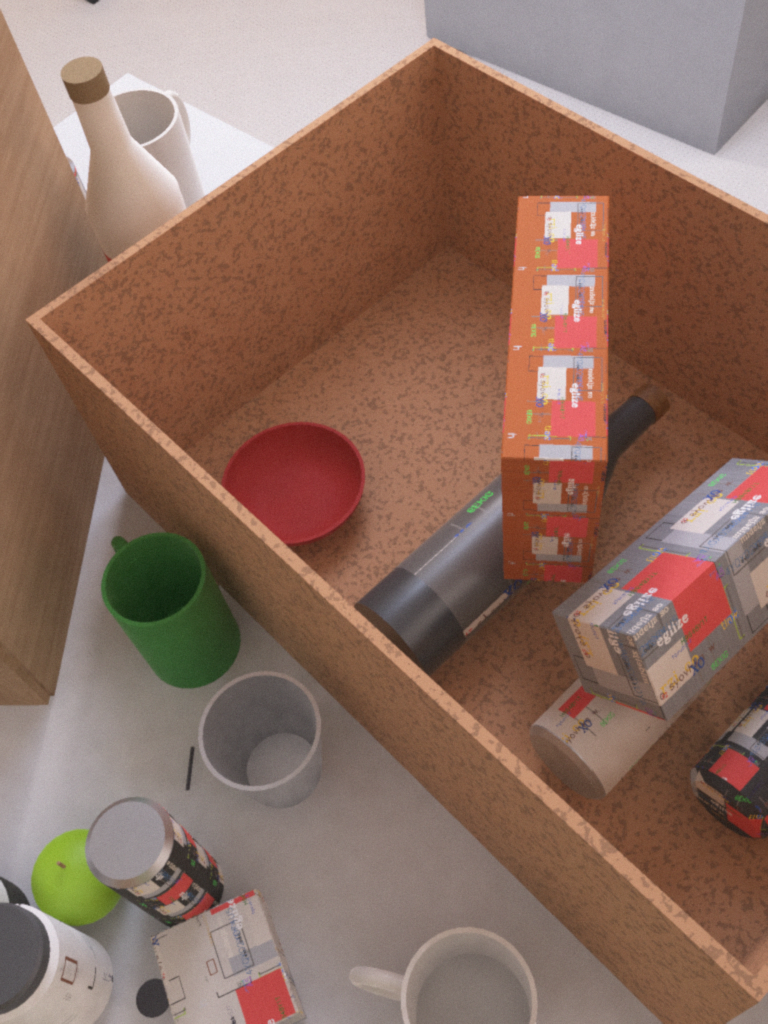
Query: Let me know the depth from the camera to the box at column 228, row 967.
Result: 66.0 cm
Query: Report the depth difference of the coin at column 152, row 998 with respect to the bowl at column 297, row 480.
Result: -20.0 cm
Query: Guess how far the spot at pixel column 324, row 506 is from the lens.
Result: 86.5 cm
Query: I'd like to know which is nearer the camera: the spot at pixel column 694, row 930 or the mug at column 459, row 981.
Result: the spot at pixel column 694, row 930
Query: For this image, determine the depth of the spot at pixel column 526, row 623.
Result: 79.4 cm
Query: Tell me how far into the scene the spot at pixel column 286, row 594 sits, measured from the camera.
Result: 65.5 cm
